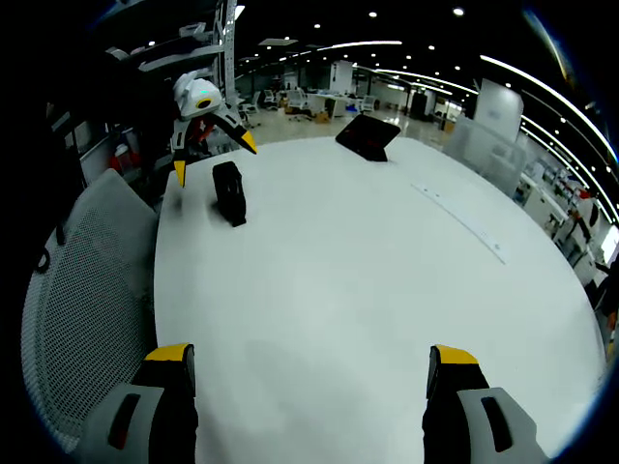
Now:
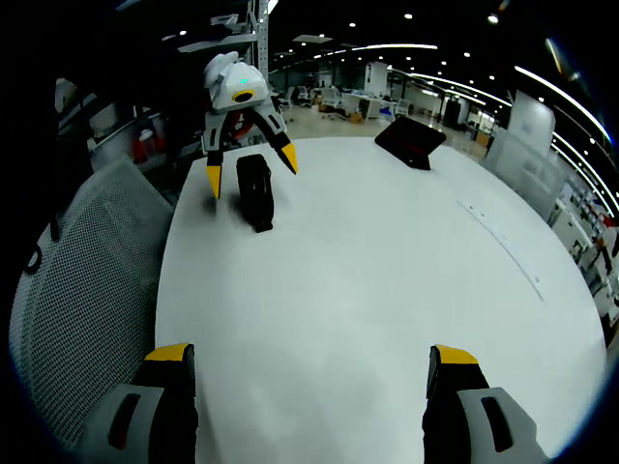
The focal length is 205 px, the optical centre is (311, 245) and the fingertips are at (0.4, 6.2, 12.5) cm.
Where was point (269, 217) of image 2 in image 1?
[243, 213]
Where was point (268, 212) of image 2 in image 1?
[241, 209]
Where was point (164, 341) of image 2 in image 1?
[164, 342]
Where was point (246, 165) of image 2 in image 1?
[220, 172]
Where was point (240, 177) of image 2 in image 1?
[216, 182]
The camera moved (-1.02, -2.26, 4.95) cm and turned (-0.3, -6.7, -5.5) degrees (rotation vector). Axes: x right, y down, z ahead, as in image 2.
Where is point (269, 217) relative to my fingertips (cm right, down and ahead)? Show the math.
In image 1: (243, 213)
Lens distortion: small
Corrected for the turn = (243, 213) rotated by (0.3, 6.7, 5.5) degrees = (272, 208)
Parallax in y = 208 - 217 = -9 px, too small to triangulate
Estimated depth ≈ 28.0 cm
Right of the camera ≈ -5.8 cm
Down from the camera ≈ -4.0 cm
Offset = (right, down, depth) - fingertips = (-5.8, -4.0, 28.0) - (0.4, 6.2, 12.5) = (-6.2, -10.2, 15.5) cm
Would closing now pinch that exact spot? no
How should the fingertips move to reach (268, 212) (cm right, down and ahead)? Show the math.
In image 1: (241, 209)
Lens distortion: small
Corrected for the turn = (241, 209) rotated by (0.3, 6.7, 5.5) degrees = (270, 204)
Parallax in y = 204 - 212 = -8 px, too small to triangulate
Estimated depth ≈ 27.6 cm
Right of the camera ≈ -6.0 cm
Down from the camera ≈ -4.6 cm
Offset = (right, down, depth) - fingertips = (-6.0, -4.6, 27.6) - (0.4, 6.2, 12.5) = (-6.4, -10.8, 15.1) cm
Would closing now pinch that exact spot? no
